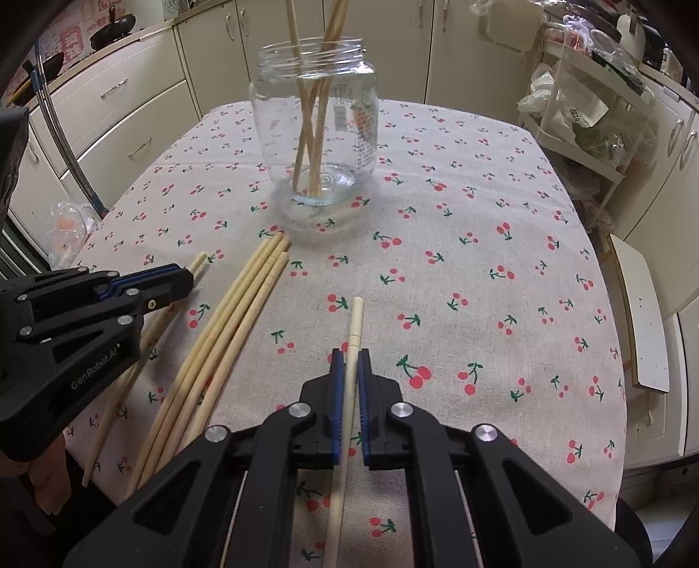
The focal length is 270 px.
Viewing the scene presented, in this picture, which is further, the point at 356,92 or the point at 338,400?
the point at 356,92

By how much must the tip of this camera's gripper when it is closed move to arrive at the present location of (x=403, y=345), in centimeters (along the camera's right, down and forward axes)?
(2.5, -0.9, 0.5)

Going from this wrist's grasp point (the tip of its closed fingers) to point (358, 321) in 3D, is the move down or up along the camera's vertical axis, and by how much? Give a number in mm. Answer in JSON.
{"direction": "up", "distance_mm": 21}

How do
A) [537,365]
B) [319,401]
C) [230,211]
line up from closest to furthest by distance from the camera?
[319,401]
[537,365]
[230,211]

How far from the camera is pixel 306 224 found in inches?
7.21

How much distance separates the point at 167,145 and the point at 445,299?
4.647ft

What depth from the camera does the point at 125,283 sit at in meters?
0.10

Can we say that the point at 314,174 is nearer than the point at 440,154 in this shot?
Yes

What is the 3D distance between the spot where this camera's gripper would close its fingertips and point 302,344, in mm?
29

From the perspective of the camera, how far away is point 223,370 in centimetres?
12.6

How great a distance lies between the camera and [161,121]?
0.82m

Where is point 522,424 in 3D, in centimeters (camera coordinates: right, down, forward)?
(8.7, 6.7, 10.5)

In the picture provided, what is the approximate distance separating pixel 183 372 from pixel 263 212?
12.9 centimetres

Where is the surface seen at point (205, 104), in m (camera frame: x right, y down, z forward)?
(-0.739, -0.958, 0.963)

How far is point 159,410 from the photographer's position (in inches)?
4.36

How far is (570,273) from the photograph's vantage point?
15.3cm

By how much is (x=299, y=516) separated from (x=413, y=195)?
22.0 centimetres

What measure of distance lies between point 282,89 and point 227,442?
166mm

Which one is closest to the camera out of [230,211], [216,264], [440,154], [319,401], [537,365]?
[319,401]

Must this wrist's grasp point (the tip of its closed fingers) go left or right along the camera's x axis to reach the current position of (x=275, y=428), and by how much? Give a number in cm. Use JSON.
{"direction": "left", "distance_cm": 2.3}

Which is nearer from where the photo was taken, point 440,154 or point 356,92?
point 356,92

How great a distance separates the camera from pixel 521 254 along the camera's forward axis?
16.5cm

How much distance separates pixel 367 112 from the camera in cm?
13.8

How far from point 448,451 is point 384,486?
0.05 m

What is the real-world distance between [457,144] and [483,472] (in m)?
0.29

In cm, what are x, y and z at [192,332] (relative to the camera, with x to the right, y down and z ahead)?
(-9.5, 2.4, 13.9)

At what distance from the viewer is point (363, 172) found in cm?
17.4
